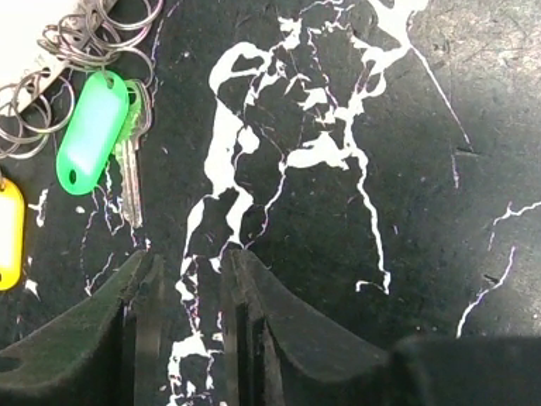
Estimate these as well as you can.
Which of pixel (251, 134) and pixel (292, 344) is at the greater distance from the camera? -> pixel (251, 134)
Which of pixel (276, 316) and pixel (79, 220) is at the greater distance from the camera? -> pixel (79, 220)
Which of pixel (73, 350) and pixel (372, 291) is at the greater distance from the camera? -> pixel (372, 291)
